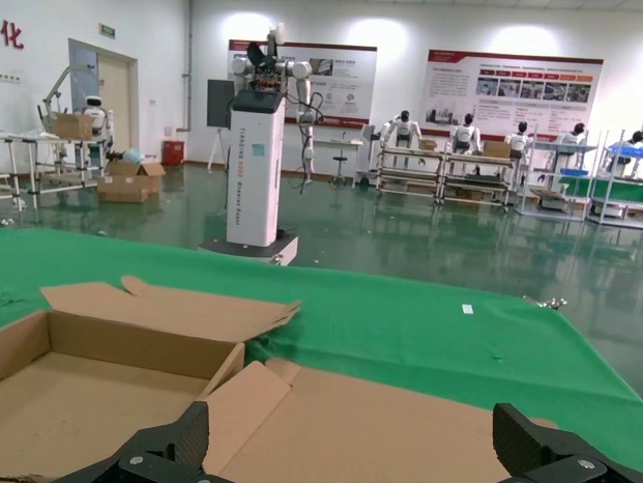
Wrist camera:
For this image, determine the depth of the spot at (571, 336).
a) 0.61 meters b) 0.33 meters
a)
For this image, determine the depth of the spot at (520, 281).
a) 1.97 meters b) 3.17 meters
b)
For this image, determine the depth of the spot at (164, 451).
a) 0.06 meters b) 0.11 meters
b)
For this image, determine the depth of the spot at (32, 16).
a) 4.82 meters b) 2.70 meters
a)
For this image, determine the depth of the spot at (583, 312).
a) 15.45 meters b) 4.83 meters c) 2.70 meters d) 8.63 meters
c)
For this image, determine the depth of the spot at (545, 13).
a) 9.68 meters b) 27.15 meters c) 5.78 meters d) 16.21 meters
c)
